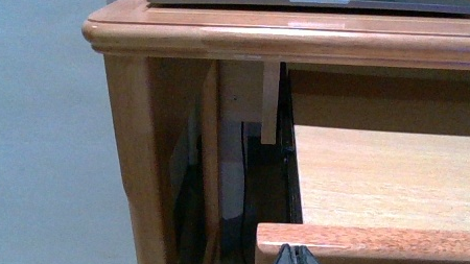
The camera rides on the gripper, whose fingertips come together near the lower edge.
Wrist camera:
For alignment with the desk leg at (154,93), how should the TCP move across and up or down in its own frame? left: 9.5 centimetres / down: 5.1 centimetres
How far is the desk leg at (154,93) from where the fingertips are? 29.1 centimetres
